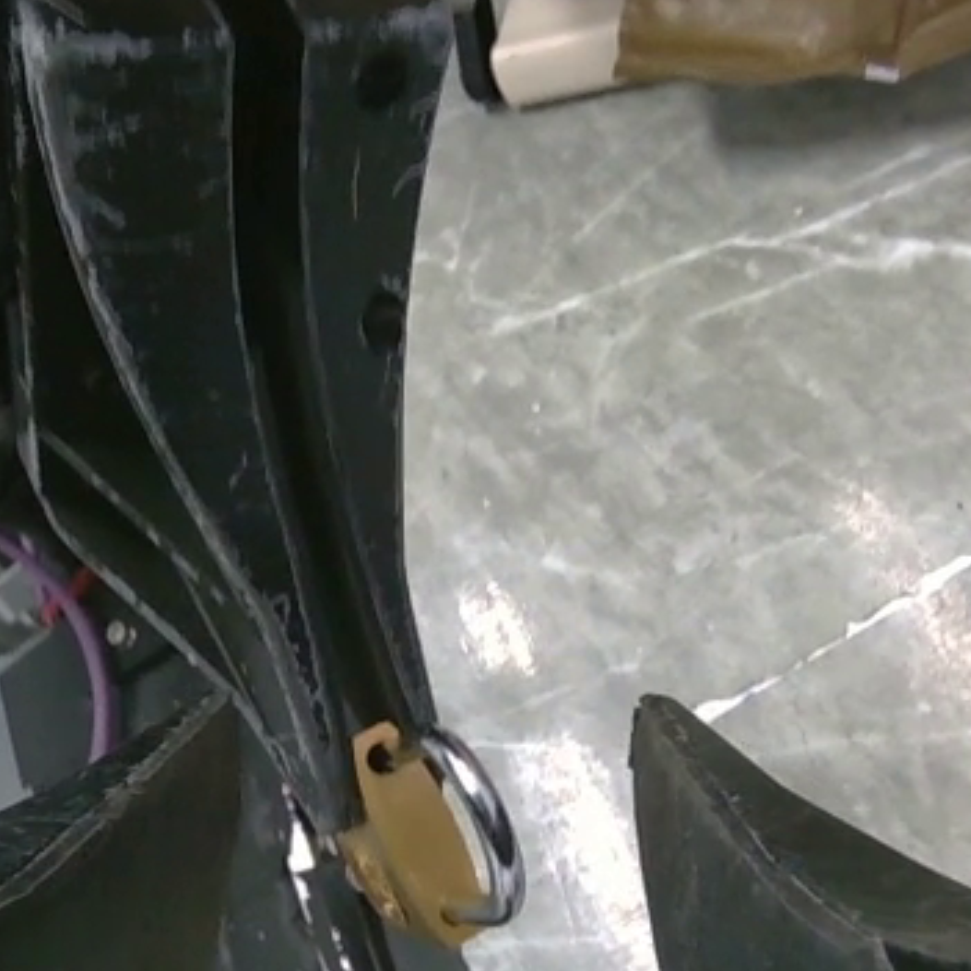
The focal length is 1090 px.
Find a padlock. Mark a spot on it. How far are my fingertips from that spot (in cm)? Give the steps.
Where the fingertips would meet: at (435, 718), depth ≈ 14.9 cm
Padlock: at (413, 864), depth ≈ 17.1 cm
Forward = object depth - fingertip depth = 17.1 - 14.9 = 2.2 cm
Right of the fingertips ≈ -0.4 cm
Down from the fingertips ≈ 2.6 cm
Straight-line distance = √(forward² + right² + down²) = √(2.2² + (-0.4)² + 2.6²) = 3.4 cm
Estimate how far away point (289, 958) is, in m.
0.40
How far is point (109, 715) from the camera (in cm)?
47.0
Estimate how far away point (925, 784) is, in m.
0.33
